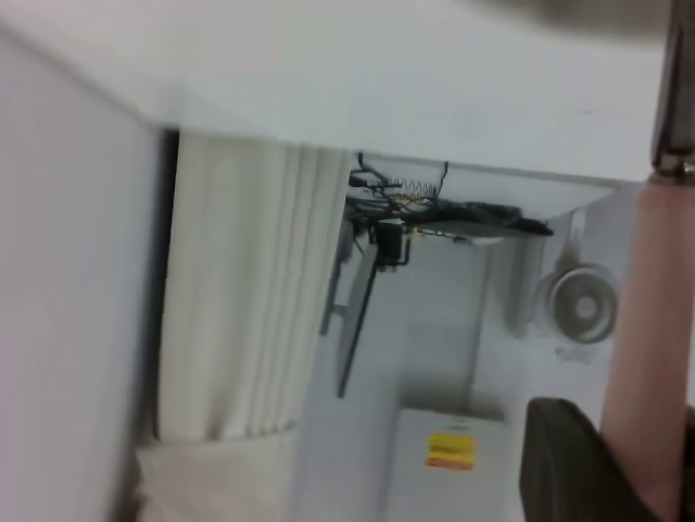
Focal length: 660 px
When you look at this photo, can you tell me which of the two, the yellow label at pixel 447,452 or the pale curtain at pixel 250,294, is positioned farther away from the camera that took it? Looks like the yellow label.
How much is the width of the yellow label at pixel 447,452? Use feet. I'd put it at 0.5 ft.
